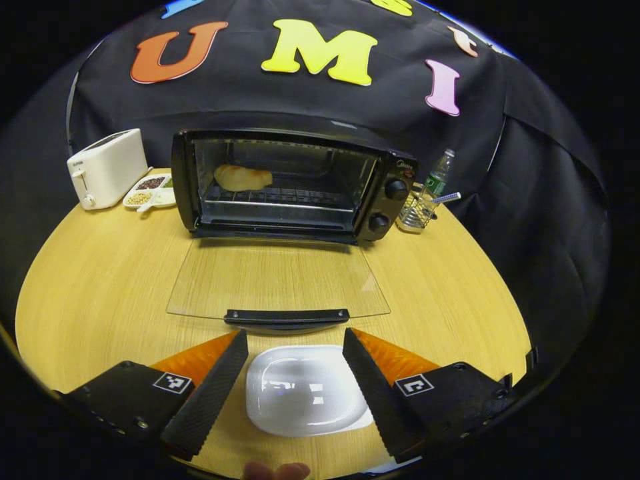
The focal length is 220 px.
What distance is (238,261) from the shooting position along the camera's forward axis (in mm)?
289

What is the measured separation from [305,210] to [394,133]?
1.779 feet

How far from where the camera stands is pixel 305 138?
230 millimetres

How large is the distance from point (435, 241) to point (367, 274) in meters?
0.232

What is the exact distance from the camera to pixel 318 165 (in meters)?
0.462

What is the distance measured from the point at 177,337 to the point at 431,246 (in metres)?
0.482

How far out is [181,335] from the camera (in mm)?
181

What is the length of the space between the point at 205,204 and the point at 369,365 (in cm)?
30.2

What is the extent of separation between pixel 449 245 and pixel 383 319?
1.003 ft

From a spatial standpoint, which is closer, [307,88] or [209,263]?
[209,263]

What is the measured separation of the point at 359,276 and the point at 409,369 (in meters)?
0.229

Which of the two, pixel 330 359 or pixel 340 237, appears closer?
pixel 330 359

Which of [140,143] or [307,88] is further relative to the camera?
[307,88]

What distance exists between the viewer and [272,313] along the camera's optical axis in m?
0.195

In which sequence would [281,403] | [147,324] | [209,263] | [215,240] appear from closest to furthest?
[281,403]
[147,324]
[209,263]
[215,240]

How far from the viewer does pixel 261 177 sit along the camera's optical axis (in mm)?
323

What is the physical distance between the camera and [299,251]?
0.330 meters

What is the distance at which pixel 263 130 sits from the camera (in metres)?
0.214

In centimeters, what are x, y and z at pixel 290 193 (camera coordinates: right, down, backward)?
(-5.1, -9.3, -35.9)

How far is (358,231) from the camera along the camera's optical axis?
341 millimetres

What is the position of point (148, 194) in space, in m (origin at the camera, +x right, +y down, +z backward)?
(-0.366, -0.116, -0.339)

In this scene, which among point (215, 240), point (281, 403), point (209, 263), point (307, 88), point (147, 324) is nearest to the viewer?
point (281, 403)

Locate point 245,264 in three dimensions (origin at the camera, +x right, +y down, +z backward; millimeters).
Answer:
(-105, 39, -288)
